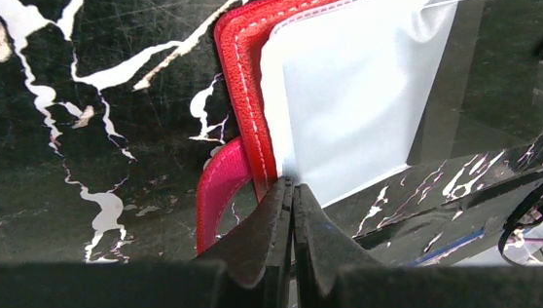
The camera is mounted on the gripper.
Question: Give the depth of the spot at pixel (172, 200) relative to the camera.
Answer: Looks like 0.134 meters.

Question: By what amount is the spot at pixel (460, 73) deeper than the spot at pixel (325, 242)?
Answer: 0.043 meters, approximately.

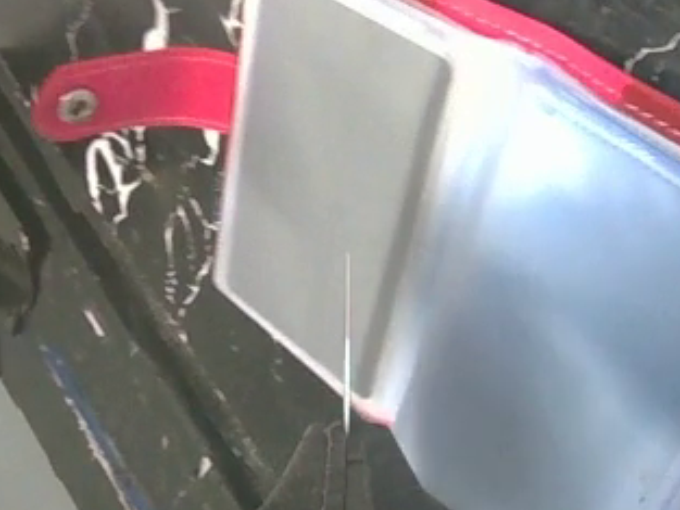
Question: Give the depth of the spot at pixel (42, 454) relative to the camera.
Answer: Looks like 0.435 meters.

Question: By what amount is the spot at pixel (292, 437) deeper than the spot at pixel (246, 81)?
Answer: 0.044 meters, approximately.

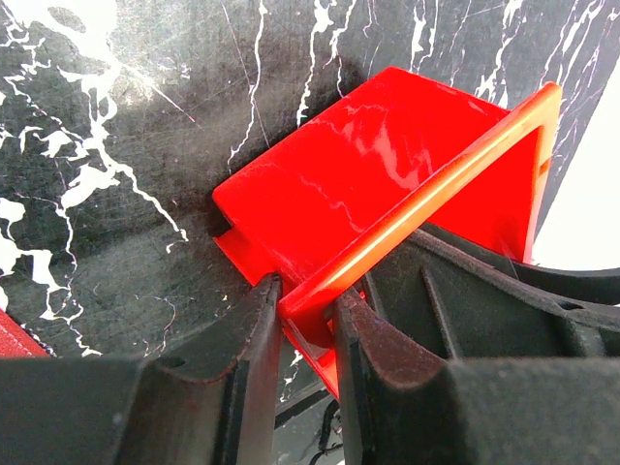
Question: Give the depth of the spot at pixel (584, 298) relative to the camera.
Answer: Looks like 0.178 meters.

